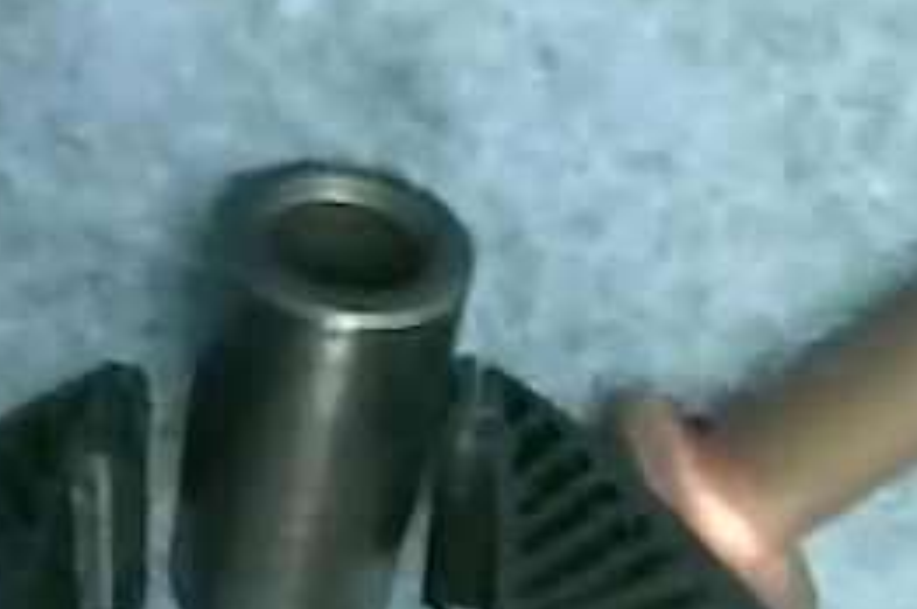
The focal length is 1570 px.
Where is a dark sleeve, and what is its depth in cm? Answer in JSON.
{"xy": [313, 404], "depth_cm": 9.9}
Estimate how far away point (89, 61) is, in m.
0.108
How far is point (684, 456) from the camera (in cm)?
11.2
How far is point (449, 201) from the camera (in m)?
0.111
